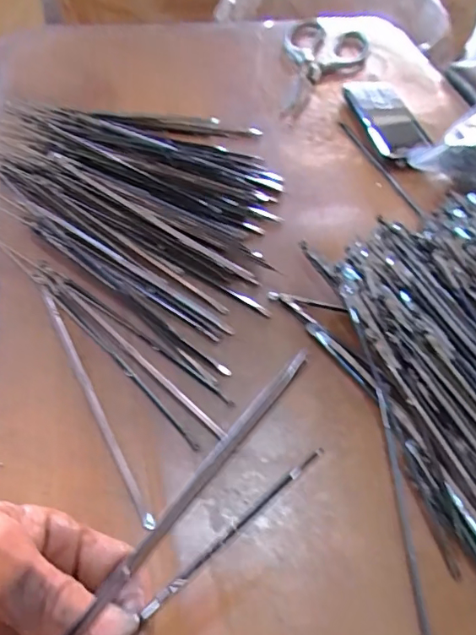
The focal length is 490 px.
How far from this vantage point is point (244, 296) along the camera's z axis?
0.342 m

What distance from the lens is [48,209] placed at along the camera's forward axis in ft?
1.227

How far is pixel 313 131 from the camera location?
1.549 feet

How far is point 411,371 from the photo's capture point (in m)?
0.288

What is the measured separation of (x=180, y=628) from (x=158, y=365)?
141 mm

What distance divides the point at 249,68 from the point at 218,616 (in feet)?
1.731

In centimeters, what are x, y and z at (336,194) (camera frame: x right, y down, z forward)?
(8.3, -10.4, 41.3)

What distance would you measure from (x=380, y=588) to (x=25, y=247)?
310mm

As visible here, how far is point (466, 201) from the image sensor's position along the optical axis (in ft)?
1.189

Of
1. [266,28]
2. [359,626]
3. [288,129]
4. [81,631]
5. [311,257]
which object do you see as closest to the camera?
[81,631]

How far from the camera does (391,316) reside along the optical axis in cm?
29.7

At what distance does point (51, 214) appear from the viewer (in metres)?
0.369

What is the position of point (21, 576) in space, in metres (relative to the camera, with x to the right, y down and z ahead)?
(-0.075, 0.089, 0.168)

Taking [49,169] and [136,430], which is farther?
[49,169]

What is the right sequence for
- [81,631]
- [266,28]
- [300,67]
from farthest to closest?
[266,28] > [300,67] > [81,631]

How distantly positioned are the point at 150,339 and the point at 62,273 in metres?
0.084

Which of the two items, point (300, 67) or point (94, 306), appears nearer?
point (94, 306)

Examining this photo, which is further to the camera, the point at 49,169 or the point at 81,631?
the point at 49,169

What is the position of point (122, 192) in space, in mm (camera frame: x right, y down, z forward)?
(-91, -99, 386)

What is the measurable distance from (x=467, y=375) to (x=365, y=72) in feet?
1.435

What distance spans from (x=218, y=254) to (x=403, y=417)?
0.556 ft

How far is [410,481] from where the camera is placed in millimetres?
273

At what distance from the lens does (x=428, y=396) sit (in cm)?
28.1
